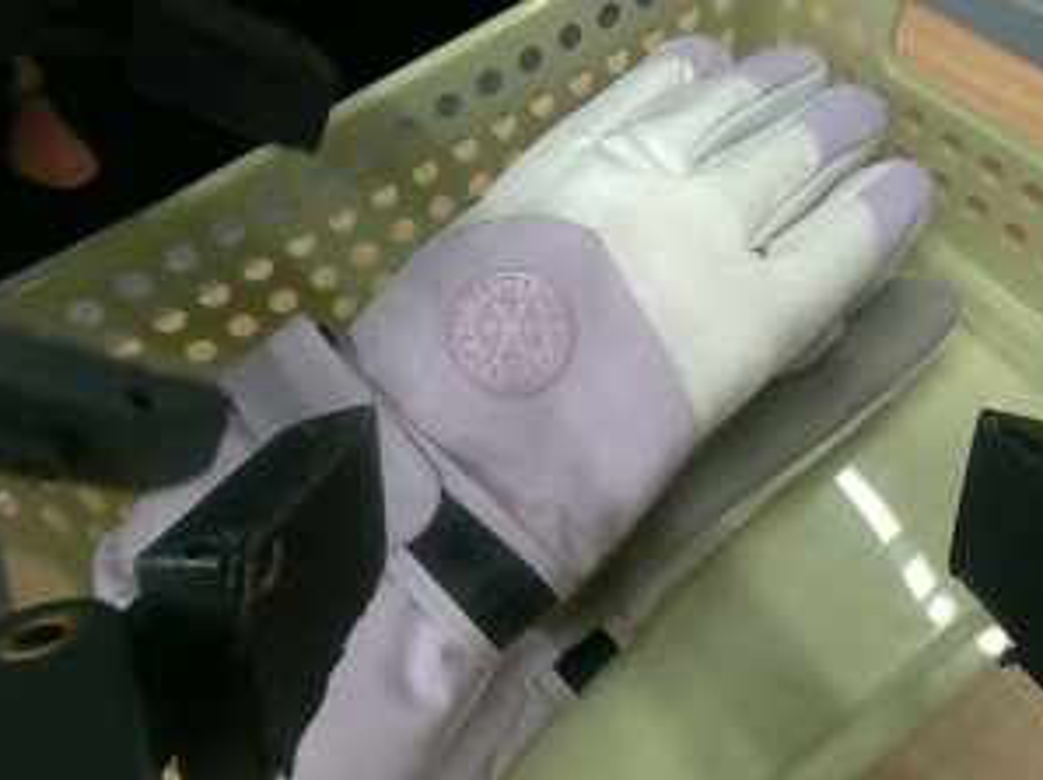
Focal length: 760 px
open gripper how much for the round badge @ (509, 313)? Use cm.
The true width of the round badge @ (509, 313) is 2.8cm.
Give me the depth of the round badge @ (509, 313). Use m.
The round badge @ (509, 313) lies at roughly 0.178m from the camera.
